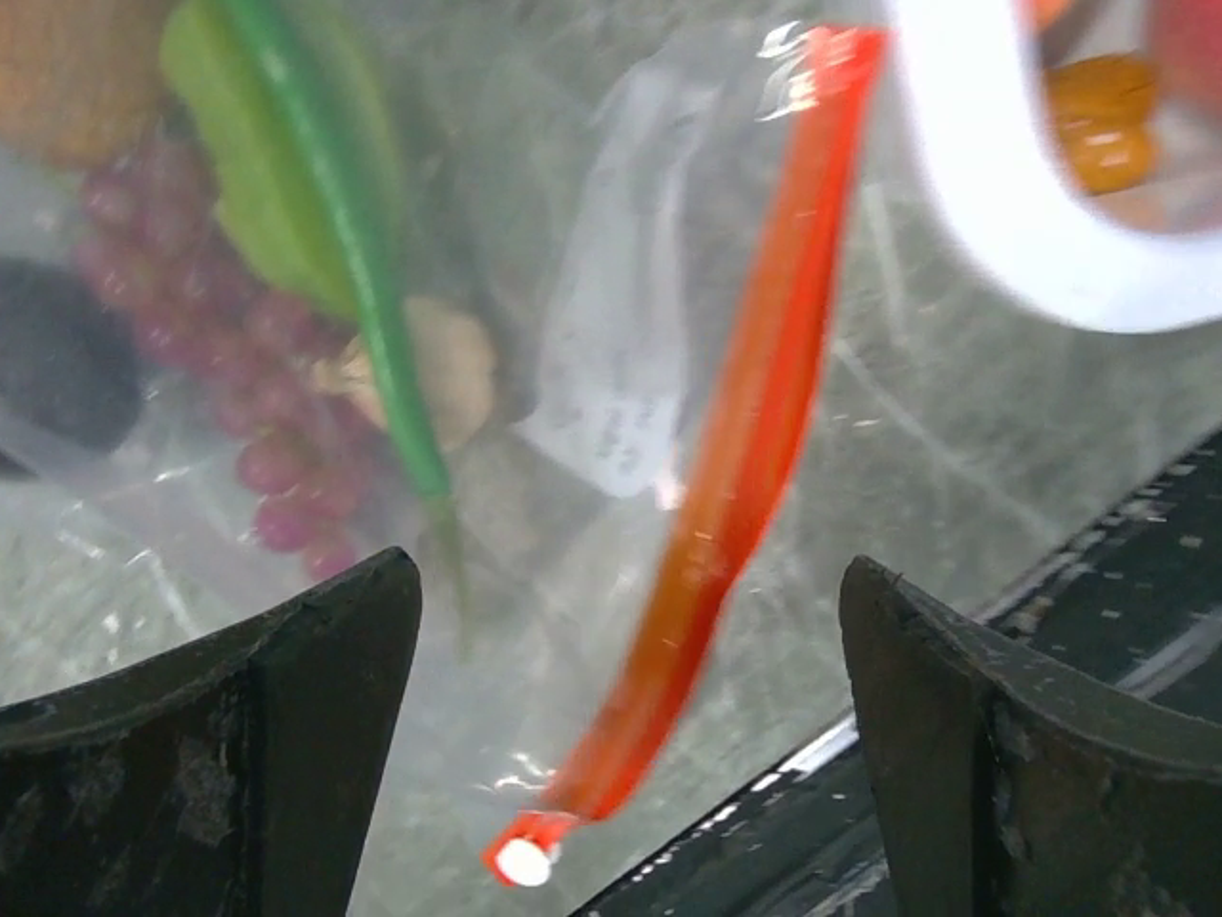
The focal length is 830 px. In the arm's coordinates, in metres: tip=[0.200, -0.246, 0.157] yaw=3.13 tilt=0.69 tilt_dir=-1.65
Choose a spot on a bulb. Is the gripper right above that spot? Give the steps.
Bulb: at (463, 373)
Where the gripper would land: (621, 429)
Error right in the picture ≈ -0.056 m
Error up in the picture ≈ 0.019 m
Picture right, in the arm's axes = (cos(yaw), sin(yaw)) = (cos(3.13), sin(3.13)) = (-1.000, 0.012)
Picture up, in the arm's axes = (-sin(yaw), cos(yaw)) = (-0.012, -1.000)
Move = error right × picture right + error up × picture up = -0.056 × (-1.000, 0.012) + 0.019 × (-0.012, -1.000) = (0.056, -0.020) m
New position = tip + move = (0.200, -0.246) + (0.056, -0.020) = (0.256, -0.266) m
Distance to move = √(0.056² + (-0.020)²) = 0.059 m
Lined up (within 0.02 m)? 0.059 ≥ 0.02, so no
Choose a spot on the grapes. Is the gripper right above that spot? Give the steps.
Grapes: at (235, 402)
Where the gripper would land: (621, 429)
Error right in the picture ≈ -0.135 m
Error up in the picture ≈ 0.009 m
Picture right, in the arm's axes = (cos(yaw), sin(yaw)) = (cos(3.13), sin(3.13)) = (-1.000, 0.012)
Picture up, in the arm's axes = (-sin(yaw), cos(yaw)) = (-0.012, -1.000)
Move = error right × picture right + error up × picture up = -0.135 × (-1.000, 0.012) + 0.009 × (-0.012, -1.000) = (0.135, -0.011) m
New position = tip + move = (0.200, -0.246) + (0.135, -0.011) = (0.335, -0.257) m
Distance to move = √(0.135² + (-0.011)²) = 0.135 m
Lined up (within 0.02 m)? 0.135 ≥ 0.02, so no
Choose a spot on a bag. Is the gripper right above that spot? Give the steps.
Bag: at (617, 365)
Where the gripper would land: (621, 429)
Error right in the picture ≈ -0.001 m
Error up in the picture ≈ 0.023 m
Picture right, in the arm's axes = (cos(yaw), sin(yaw)) = (cos(3.13), sin(3.13)) = (-1.000, 0.012)
Picture up, in the arm's axes = (-sin(yaw), cos(yaw)) = (-0.012, -1.000)
Move = error right × picture right + error up × picture up = -0.001 × (-1.000, 0.012) + 0.023 × (-0.012, -1.000) = (0.001, -0.023) m
New position = tip + move = (0.200, -0.246) + (0.001, -0.023) = (0.201, -0.269) m
Distance to move = √(0.001² + (-0.023)²) = 0.023 m
Lined up (within 0.02 m)? 0.023 ≥ 0.02, so no
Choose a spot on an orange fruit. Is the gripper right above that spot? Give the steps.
Orange fruit: at (33, 65)
Where the gripper would land: (621, 429)
Error right in the picture ≈ -0.186 m
Error up in the picture ≈ 0.116 m
Picture right, in the arm's axes = (cos(yaw), sin(yaw)) = (cos(3.13), sin(3.13)) = (-1.000, 0.012)
Picture up, in the arm's axes = (-sin(yaw), cos(yaw)) = (-0.012, -1.000)
Move = error right × picture right + error up × picture up = -0.186 × (-1.000, 0.012) + 0.116 × (-0.012, -1.000) = (0.185, -0.118) m
New position = tip + move = (0.200, -0.246) + (0.185, -0.118) = (0.385, -0.364) m
Distance to move = √(0.185² + (-0.118)²) = 0.219 m
Lined up (within 0.02 m)? 0.219 ≥ 0.02, so no
